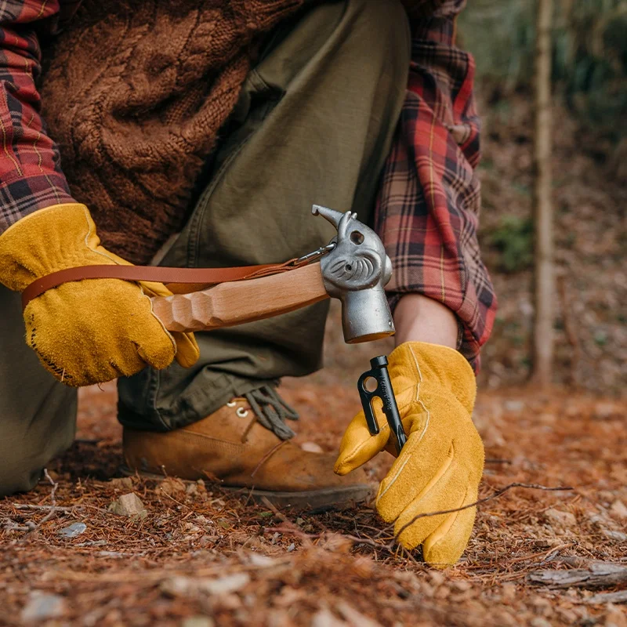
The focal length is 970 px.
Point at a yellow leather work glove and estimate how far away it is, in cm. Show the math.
Location: (425, 450)
Edge pixels: (422, 342), (429, 563)
Size in the image = √((429 − 422)² + (563 − 342)²) = 221 px
True size ≈ 20.4 cm
Distance = focal length × true size / size in the image = 970 × 20.4 / 221 = 89.5 cm
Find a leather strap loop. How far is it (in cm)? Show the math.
Location: (156, 273)
Edge pixels: (22, 292), (299, 264)
Size in the image = √((299 − 22)² + (292 − 264)²) = 278 px
True size ≈ 26.4 cm
Distance = focal length × true size / size in the image = 970 × 26.4 / 278 = 92.1 cm
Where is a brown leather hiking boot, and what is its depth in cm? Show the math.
Location: (244, 459)
Edge pixels: (124, 433), (371, 487)
Size in the image = √((371 − 124)² + (487 − 433)²) = 253 px
True size ≈ 28.2 cm
Distance = focal length × true size / size in the image = 970 × 28.2 / 253 = 108.1 cm
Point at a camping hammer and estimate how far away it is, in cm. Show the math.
Location: (300, 288)
Edge pixels: (157, 316), (389, 269)
Size in the image = √((389 − 157)² + (316 − 269)²) = 237 px
True size ≈ 21.9 cm
Distance = focal length × true size / size in the image = 970 × 21.9 / 237 = 89.6 cm
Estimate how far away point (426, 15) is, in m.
1.161
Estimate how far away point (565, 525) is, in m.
1.007
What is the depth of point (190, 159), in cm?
110.9
